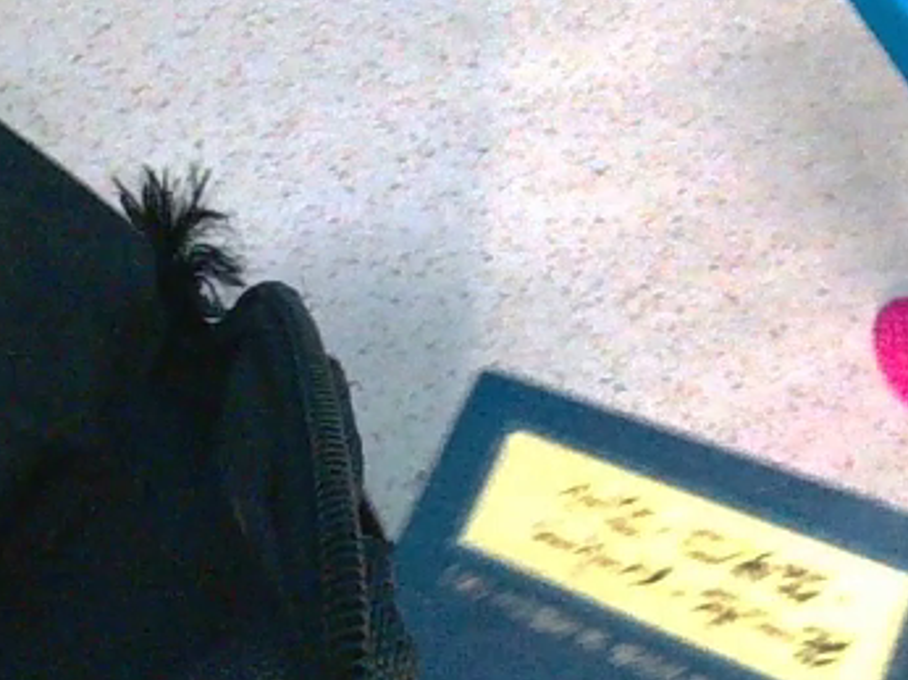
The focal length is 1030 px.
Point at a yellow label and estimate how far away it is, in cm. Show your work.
Position in the image: (688, 565)
Edge pixels: (484, 486), (893, 649)
Size in the image = sqrt((893 - 484)^2 + (649 - 486)^2) = 440 px
Real size ≈ 9.2 cm
Distance from the camera = focal length * real size / size in the image = 1030 * 9.2 / 440 = 21.5 cm
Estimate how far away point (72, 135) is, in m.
0.374
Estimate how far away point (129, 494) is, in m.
0.264
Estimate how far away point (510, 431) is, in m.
0.246
